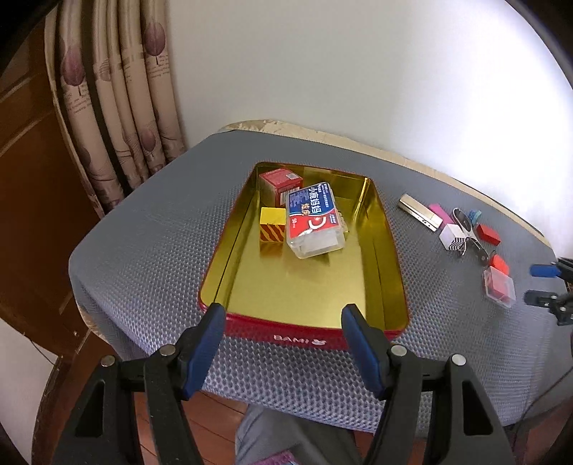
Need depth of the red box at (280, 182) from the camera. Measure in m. Roughly 0.292 m.
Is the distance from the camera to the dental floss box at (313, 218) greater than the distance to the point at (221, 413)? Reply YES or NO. NO
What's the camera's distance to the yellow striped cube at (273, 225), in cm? About 26.4 cm.
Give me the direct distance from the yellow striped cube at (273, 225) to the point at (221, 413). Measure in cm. Approximately 76.8 cm.
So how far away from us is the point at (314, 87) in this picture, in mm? 479 mm.
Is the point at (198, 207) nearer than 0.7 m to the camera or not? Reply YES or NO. YES
